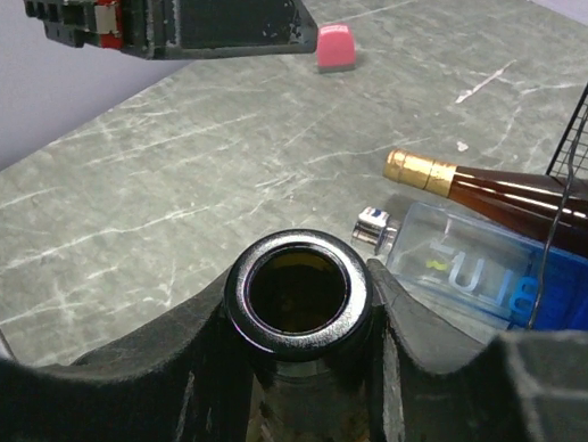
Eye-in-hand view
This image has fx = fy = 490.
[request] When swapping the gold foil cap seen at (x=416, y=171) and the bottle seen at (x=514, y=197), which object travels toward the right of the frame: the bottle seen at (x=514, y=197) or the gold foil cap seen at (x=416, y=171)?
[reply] the gold foil cap
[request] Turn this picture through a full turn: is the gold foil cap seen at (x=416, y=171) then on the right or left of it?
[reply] right
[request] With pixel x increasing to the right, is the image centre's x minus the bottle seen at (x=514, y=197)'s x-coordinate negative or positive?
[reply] negative
